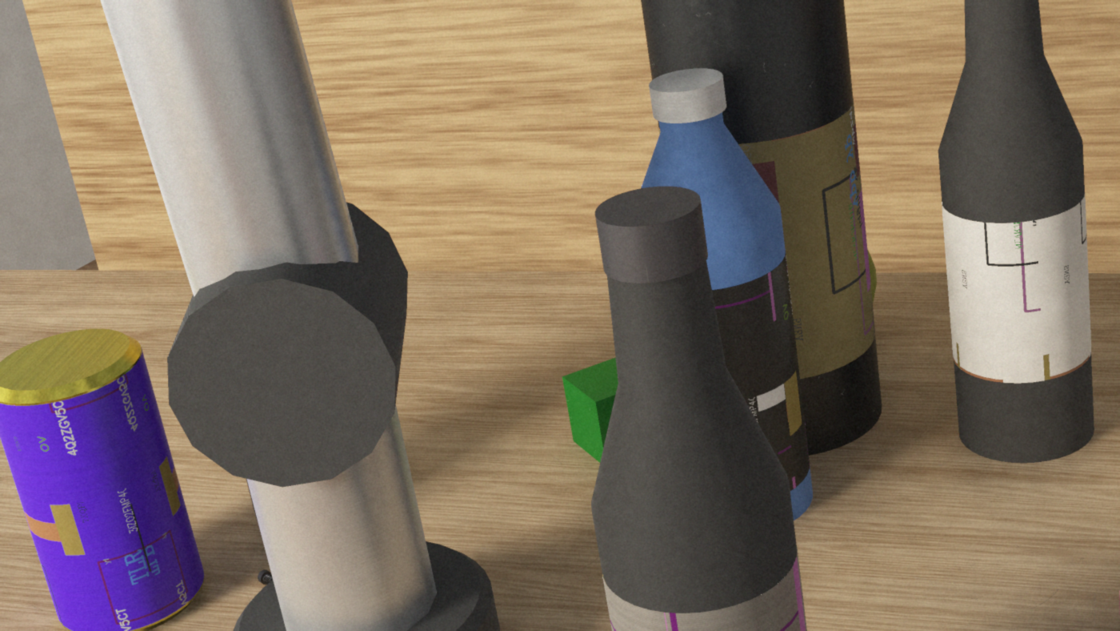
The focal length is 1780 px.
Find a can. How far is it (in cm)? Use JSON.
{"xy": [98, 481], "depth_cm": 74.1}
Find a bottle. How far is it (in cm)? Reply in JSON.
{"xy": [683, 444], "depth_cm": 50.8}
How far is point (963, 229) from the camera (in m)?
0.757
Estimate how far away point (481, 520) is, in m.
0.818
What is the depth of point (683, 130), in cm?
71.6
